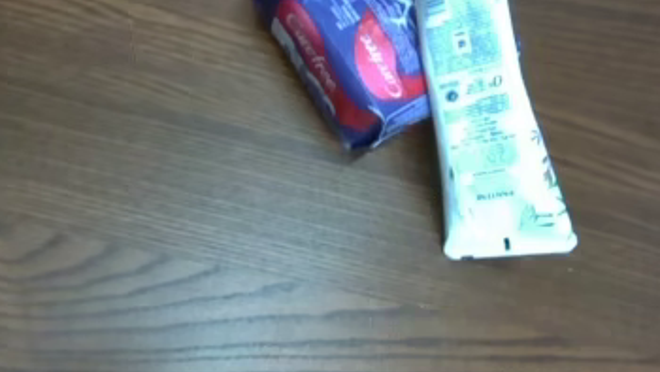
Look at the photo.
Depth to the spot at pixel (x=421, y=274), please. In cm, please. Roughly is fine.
40 centimeters
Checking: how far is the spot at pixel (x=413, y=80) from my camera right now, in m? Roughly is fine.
0.37 meters
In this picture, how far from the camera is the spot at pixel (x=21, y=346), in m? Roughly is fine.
0.32 meters
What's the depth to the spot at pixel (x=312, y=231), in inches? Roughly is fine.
15 inches
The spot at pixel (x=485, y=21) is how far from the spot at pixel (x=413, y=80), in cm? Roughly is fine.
5 centimeters
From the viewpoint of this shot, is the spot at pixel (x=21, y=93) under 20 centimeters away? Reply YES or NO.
NO
